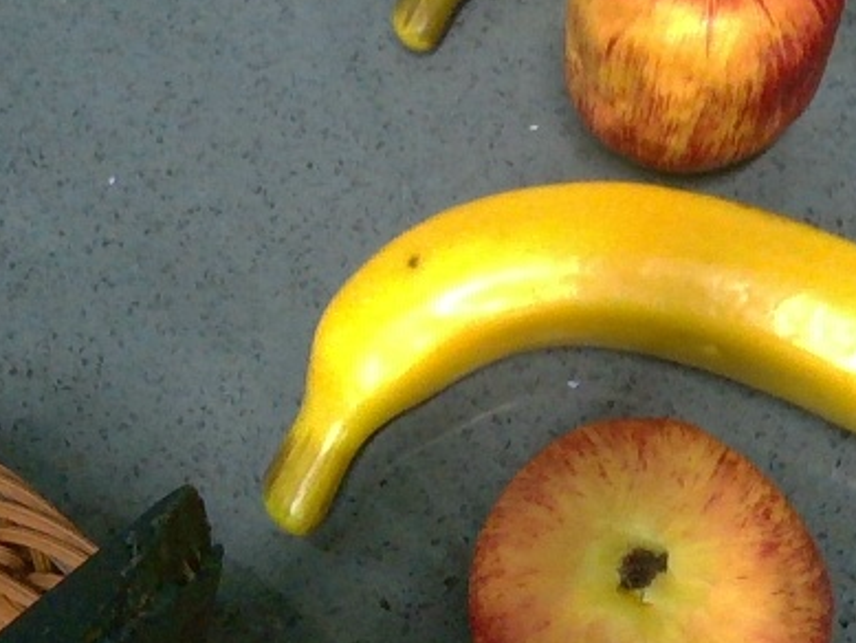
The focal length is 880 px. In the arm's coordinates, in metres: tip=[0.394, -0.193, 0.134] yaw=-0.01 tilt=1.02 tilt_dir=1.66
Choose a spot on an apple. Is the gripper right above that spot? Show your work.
Apple: pixel (652, 589)
Going straight down, the gripper lands at: (578, 593)
Error right in the image ~ 0.012 m
Error up in the image ~ 0.000 m
Image right, in the arm's axes = (cos(yaw), sin(yaw)) = (cos(-0.01), sin(-0.01)) = (1.000, -0.010)
Image up, in the arm's axes = (-sin(yaw), cos(yaw)) = (0.010, 1.000)
Move = error right * image right + error up * image up = 0.012 * (1.000, -0.010) + 0.000 * (0.010, 1.000) = (0.012, 0.000) m
Target = tip + move = (0.394, -0.193) + (0.012, 0.000) = (0.406, -0.193) m
Length of the move = sqrt(0.012**2 + 0.000**2) = 0.012 m
Lined up (within 0.02 m)? 0.012 < 0.02, so yes
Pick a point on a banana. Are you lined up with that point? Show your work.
Banana: pixel (751, 296)
Going straight down, the gripper lands at: (578, 593)
Error right in the image ~ 0.039 m
Error up in the image ~ 0.065 m
Image right, in the arm's axes = (cos(yaw), sin(yaw)) = (cos(-0.01), sin(-0.01)) = (1.000, -0.010)
Image up, in the arm's axes = (-sin(yaw), cos(yaw)) = (0.010, 1.000)
Move = error right * image right + error up * image up = 0.039 * (1.000, -0.010) + 0.065 * (0.010, 1.000) = (0.040, 0.065) m
Target = tip + move = (0.394, -0.193) + (0.040, 0.065) = (0.434, -0.128) m
Length of the move = sqrt(0.040**2 + 0.065**2) = 0.076 m
Lined up (within 0.02 m)? 0.076 >= 0.02, so no
